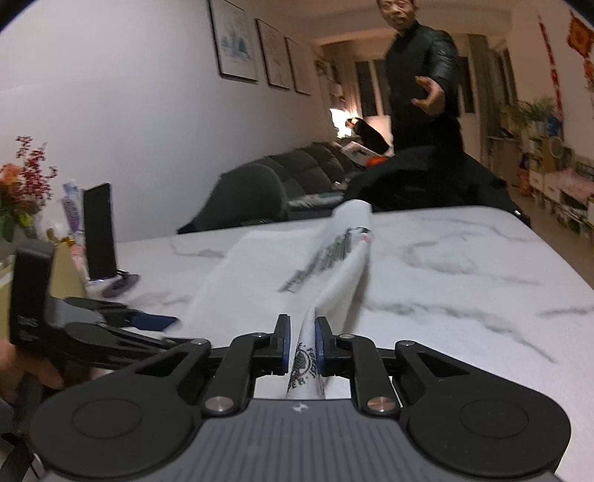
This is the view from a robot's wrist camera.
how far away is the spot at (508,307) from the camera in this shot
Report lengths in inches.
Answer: about 8.4 in
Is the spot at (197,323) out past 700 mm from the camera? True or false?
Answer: false
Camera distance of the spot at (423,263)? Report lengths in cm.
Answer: about 33.0 cm
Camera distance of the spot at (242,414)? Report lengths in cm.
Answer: about 5.2 cm
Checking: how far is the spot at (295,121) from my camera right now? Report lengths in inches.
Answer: about 102.0 in
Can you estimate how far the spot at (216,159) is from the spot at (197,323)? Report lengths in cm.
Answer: about 138.3 cm
